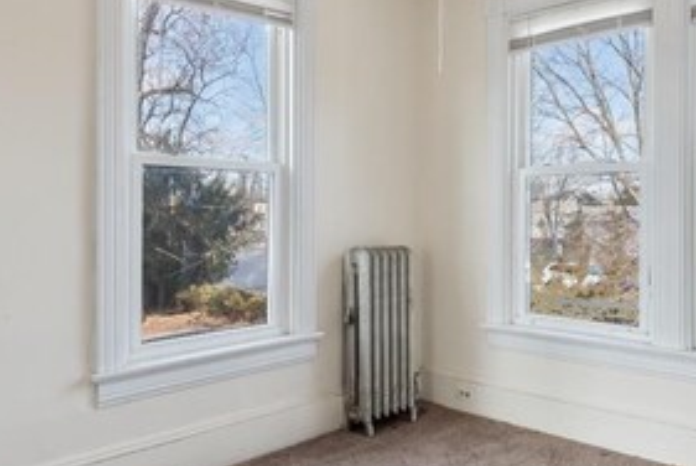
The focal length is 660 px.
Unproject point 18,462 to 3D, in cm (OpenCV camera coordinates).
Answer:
(-113, 80, 258)

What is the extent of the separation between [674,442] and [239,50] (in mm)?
2697

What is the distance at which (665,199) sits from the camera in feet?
9.16

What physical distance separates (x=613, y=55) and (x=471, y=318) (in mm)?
1609

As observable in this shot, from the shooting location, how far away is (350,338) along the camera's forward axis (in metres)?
3.47

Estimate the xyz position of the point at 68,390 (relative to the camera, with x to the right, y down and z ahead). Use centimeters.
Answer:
(-102, 58, 270)

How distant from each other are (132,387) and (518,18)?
8.39ft

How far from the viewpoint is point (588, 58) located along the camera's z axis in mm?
3176

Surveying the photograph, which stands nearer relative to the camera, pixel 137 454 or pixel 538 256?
pixel 137 454

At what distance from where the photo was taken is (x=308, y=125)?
11.0 ft

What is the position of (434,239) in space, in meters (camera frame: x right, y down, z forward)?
(0.54, 0.03, 3.85)

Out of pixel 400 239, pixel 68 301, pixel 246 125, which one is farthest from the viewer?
pixel 400 239

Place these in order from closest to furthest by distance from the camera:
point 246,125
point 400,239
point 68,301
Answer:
1. point 68,301
2. point 246,125
3. point 400,239

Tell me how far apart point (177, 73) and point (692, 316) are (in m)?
2.52

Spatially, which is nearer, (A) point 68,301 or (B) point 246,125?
(A) point 68,301

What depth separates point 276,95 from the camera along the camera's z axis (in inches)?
131

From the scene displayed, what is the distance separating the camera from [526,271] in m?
3.50

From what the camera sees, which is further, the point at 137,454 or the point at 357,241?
the point at 357,241

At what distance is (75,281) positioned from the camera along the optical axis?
270 centimetres

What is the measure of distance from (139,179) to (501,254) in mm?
1828

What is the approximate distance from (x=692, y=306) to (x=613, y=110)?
1.02 meters

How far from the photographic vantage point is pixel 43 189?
261cm

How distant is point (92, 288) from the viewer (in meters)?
2.74
